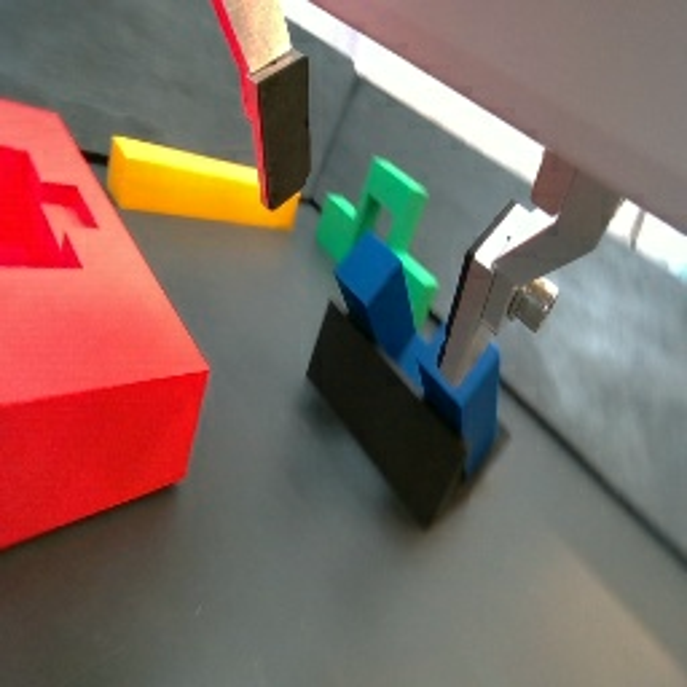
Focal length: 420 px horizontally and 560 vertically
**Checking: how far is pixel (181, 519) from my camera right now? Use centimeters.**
18.7cm.

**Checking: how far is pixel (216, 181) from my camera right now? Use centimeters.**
41.7cm.

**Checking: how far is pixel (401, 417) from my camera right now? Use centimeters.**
25.4cm.

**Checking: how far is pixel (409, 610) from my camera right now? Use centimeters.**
20.4cm.

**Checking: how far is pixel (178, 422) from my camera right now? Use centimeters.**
17.7cm.

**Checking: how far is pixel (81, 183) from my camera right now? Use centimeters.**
24.0cm.

